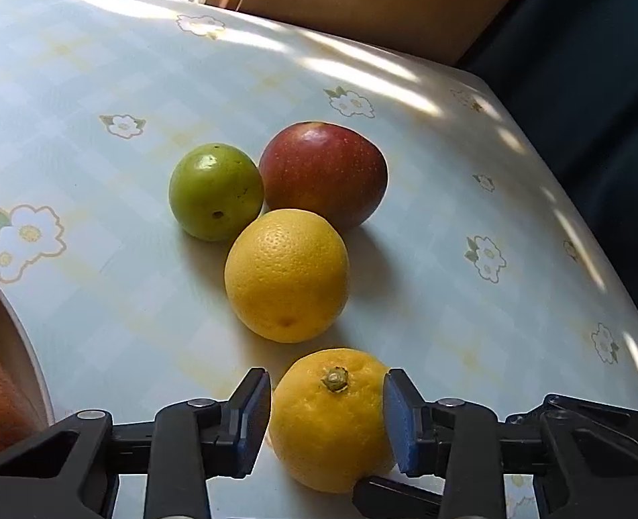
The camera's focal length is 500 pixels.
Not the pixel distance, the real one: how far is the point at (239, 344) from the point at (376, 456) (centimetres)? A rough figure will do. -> 9 cm.
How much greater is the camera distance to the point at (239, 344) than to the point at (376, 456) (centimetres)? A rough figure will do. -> 7 cm.
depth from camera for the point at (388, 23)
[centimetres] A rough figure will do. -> 52 cm.
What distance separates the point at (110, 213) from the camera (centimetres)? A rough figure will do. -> 23 cm.
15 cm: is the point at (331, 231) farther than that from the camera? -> Yes.
